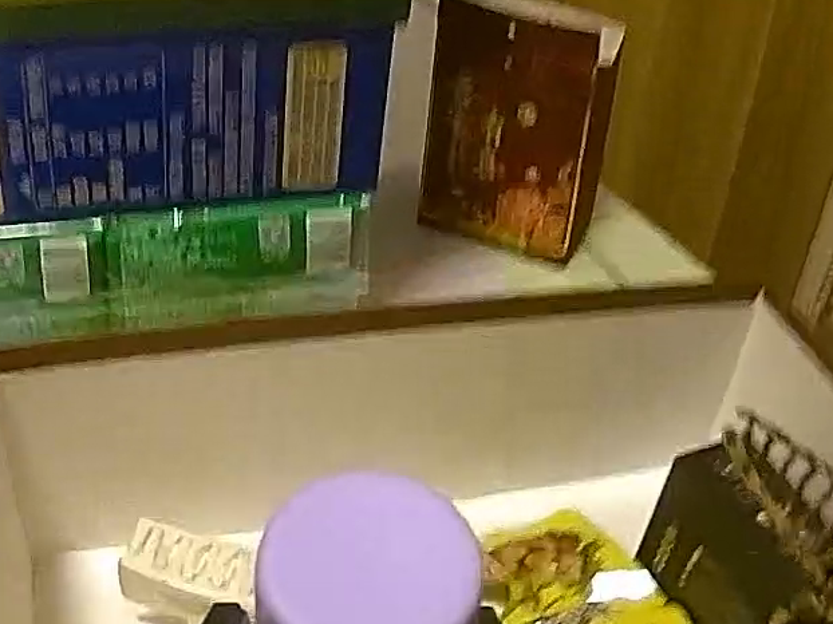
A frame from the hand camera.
Of the two objects, the brown box at <521, 98> and the purple tube, the one with the shorter real length is the purple tube.
Moving the brown box at <521, 98> over to the purple tube requires a horizontal shift in the frame to the left.
With the purple tube as reference, camera depth of the brown box at <521, 98>: farther.
The brown box at <521, 98> is the target; the vertical direction the purple tube needs to travel in the image is up.
